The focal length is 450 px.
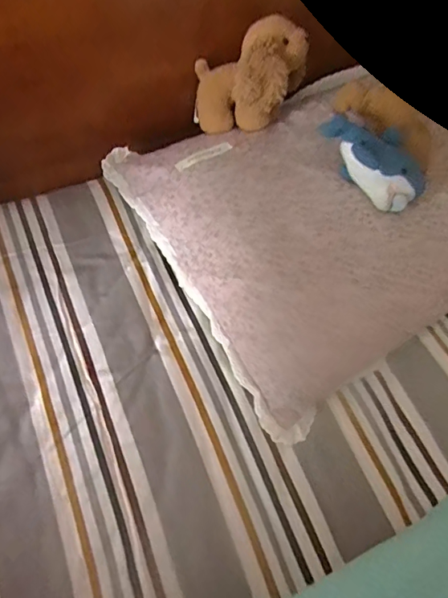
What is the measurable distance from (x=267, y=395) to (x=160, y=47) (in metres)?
0.535

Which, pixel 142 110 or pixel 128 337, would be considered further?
pixel 142 110

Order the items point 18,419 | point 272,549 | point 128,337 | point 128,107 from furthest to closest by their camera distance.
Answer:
point 128,107 → point 128,337 → point 18,419 → point 272,549

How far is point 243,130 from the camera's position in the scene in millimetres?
682

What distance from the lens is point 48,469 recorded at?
0.506 metres

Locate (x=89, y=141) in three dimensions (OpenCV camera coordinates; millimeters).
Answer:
(-216, -252, 726)

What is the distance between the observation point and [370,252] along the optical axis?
1.939 ft

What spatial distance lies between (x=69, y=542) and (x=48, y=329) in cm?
25.7

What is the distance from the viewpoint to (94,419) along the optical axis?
1.785ft

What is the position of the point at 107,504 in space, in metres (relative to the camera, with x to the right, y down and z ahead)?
(-0.128, 0.226, 0.497)

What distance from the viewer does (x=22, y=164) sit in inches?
27.94

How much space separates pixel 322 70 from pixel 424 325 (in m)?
0.477

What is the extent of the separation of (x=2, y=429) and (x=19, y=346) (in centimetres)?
10.7

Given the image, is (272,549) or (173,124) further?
(173,124)

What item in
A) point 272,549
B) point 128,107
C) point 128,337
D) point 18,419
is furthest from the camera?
point 128,107

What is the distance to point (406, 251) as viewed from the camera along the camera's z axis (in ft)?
1.944

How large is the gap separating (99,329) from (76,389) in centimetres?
8.3

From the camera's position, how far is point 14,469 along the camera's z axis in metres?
0.500

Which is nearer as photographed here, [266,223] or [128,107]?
[266,223]

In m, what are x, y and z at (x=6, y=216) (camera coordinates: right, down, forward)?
(-0.328, -0.124, 0.679)

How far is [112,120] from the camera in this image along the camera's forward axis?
0.720 meters

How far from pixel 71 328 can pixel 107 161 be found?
0.838 feet

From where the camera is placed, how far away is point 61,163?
73.0cm
